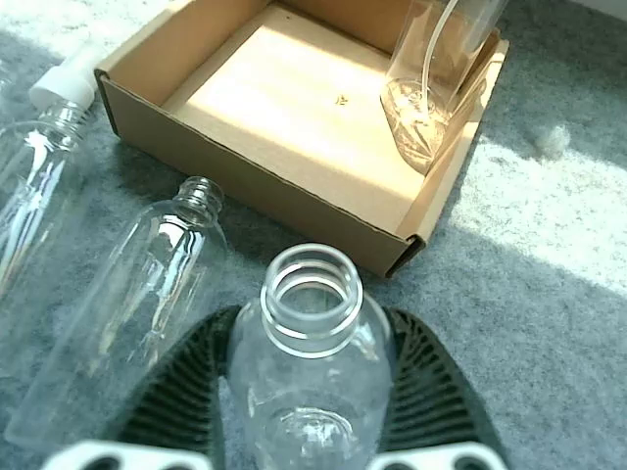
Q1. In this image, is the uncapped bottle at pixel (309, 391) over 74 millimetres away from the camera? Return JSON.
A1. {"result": true}

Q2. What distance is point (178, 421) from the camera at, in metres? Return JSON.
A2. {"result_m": 0.085}

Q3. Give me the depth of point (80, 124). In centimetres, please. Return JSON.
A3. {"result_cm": 20.2}

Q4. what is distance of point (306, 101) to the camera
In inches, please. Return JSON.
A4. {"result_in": 9.9}

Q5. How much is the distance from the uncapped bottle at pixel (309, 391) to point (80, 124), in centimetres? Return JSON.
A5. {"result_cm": 16.8}

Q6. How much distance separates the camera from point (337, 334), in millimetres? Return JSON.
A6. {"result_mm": 103}

